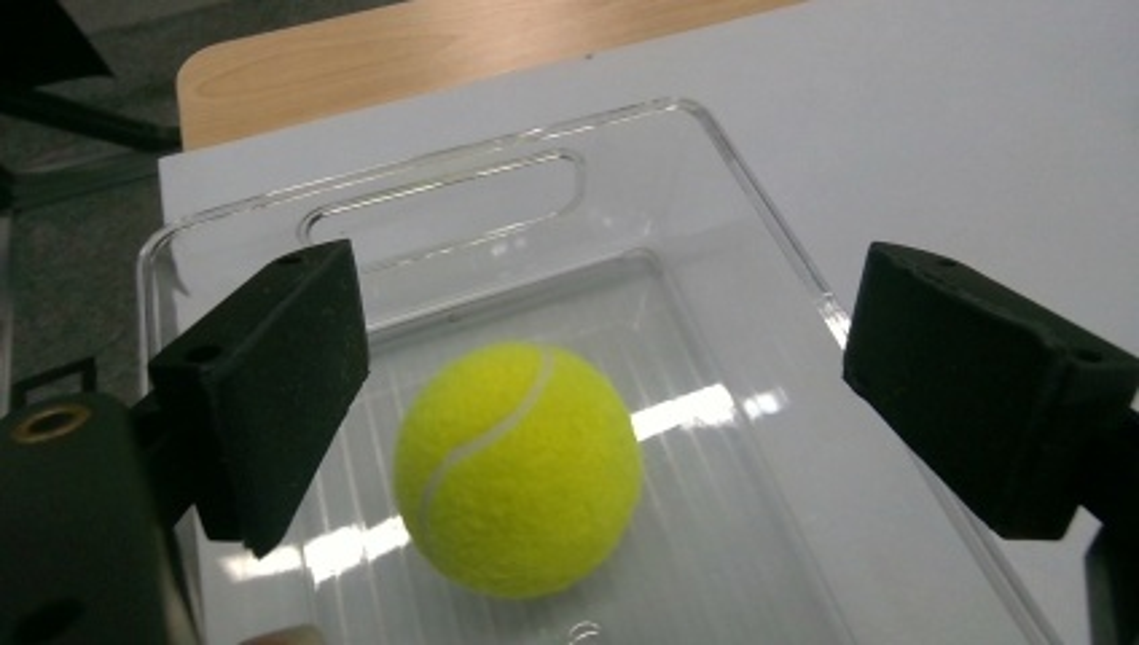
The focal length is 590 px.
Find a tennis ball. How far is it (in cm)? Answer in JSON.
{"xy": [519, 468], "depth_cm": 13.6}
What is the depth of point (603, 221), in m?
0.240
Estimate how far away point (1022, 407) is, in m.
0.067
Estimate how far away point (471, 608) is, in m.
0.172
